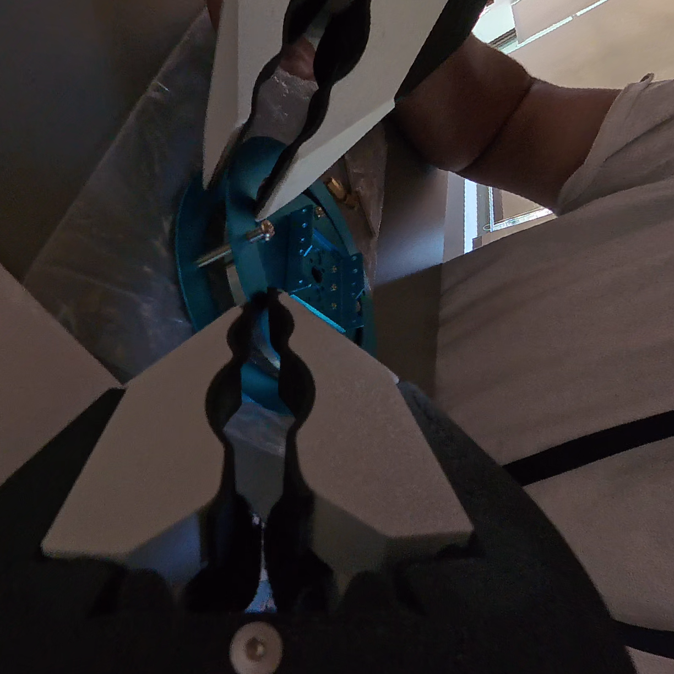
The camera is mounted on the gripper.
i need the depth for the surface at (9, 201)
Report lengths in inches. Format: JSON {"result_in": 4.3}
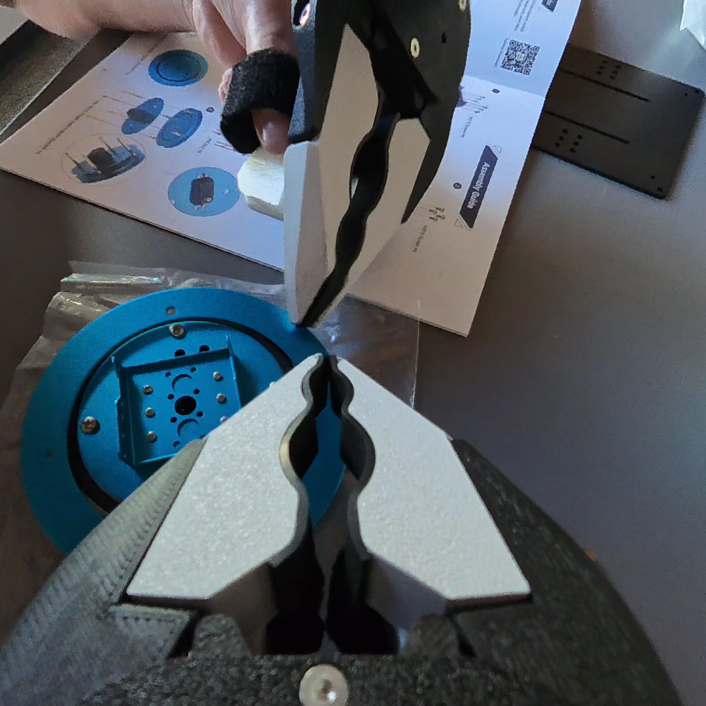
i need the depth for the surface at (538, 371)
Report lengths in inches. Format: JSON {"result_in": 8.1}
